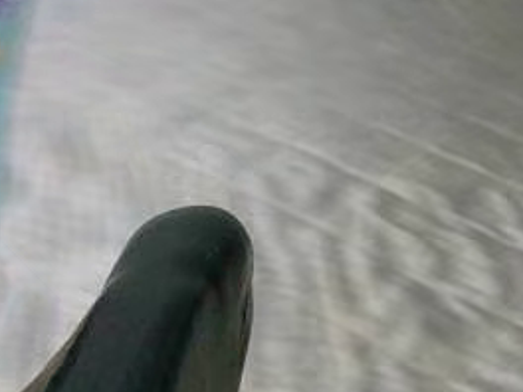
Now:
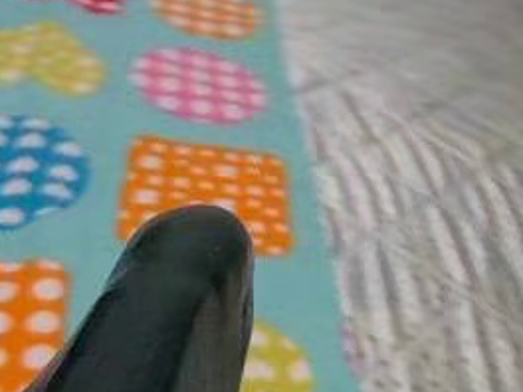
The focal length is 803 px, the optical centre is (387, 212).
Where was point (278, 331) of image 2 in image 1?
out of view
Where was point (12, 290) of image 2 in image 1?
out of view
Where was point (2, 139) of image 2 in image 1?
out of view
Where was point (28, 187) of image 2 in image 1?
out of view
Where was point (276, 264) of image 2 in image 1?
out of view
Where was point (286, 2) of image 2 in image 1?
[36, 33]
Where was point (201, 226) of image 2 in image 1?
on the gripper
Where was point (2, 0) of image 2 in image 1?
out of view
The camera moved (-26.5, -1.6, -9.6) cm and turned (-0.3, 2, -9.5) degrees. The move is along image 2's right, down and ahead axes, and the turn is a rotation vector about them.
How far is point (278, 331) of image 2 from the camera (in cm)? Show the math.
Match in image 1: out of view, so can't triangulate
Depth by eye ~ 55.5 cm
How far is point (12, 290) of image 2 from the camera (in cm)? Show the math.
Match in image 1: out of view, so can't triangulate
Depth by eye ~ 50.8 cm
